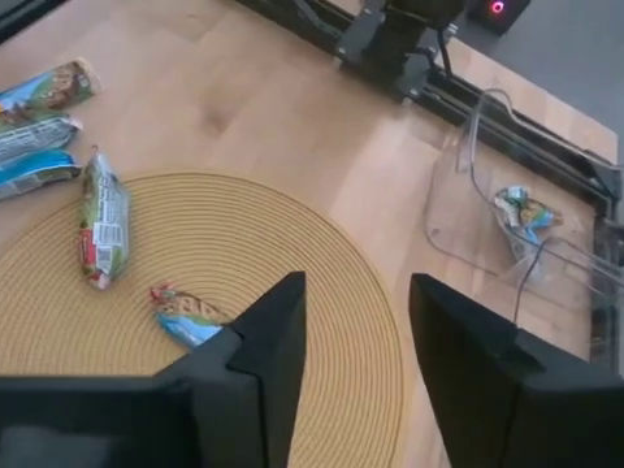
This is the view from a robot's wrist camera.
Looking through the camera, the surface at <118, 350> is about 32.4 centimeters away.
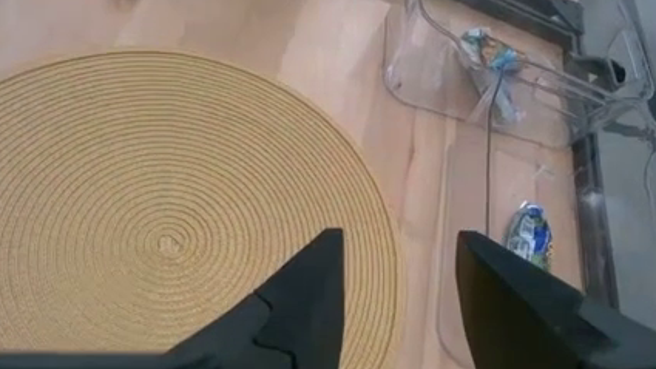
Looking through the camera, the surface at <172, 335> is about 32.9 centimeters away.
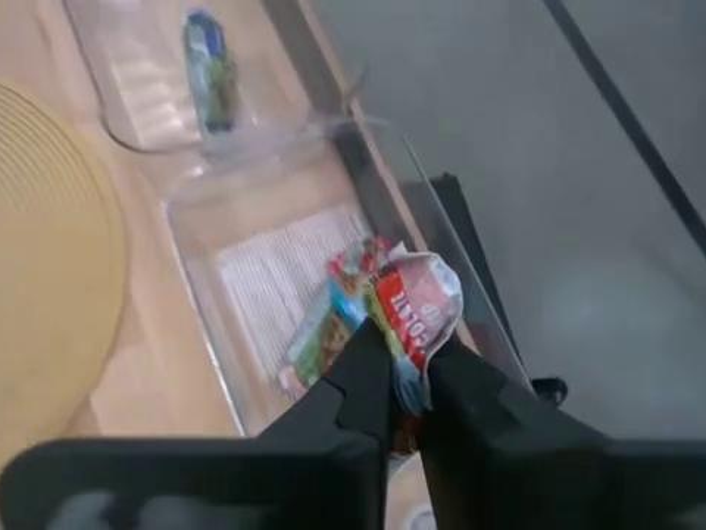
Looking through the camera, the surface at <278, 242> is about 36.6 centimeters away.
